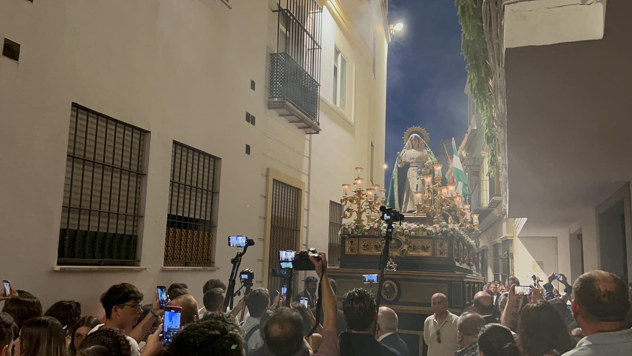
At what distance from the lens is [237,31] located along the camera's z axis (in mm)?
10383

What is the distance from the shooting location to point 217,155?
9.64 meters

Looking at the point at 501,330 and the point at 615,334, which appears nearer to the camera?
the point at 615,334

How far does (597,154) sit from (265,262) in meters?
7.78

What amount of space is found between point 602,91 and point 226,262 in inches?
301

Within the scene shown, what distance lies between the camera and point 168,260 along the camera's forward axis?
8.33 metres

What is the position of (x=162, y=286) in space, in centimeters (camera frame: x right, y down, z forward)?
(-102, 72, 370)

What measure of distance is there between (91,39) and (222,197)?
3.73m

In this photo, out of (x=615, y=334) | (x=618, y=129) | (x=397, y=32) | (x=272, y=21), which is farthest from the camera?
(x=397, y=32)

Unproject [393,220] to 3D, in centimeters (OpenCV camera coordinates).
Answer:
(74, 41, 532)

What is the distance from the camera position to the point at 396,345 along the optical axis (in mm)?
4438

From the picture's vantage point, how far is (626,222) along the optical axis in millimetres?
5527

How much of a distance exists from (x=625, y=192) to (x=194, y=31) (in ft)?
21.7

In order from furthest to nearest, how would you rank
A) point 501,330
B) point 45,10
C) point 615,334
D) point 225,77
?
point 225,77 > point 45,10 > point 501,330 > point 615,334

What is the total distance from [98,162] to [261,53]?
5.25 meters

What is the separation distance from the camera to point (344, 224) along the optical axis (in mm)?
11047

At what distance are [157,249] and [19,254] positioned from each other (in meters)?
2.35

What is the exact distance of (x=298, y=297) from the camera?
26.3 ft

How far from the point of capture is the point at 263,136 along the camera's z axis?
11.4 metres

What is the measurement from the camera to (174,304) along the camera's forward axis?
3.69 metres

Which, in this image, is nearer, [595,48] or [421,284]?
[595,48]

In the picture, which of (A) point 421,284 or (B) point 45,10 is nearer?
(B) point 45,10

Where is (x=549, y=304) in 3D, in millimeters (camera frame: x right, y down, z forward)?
(1427, 771, 3393)
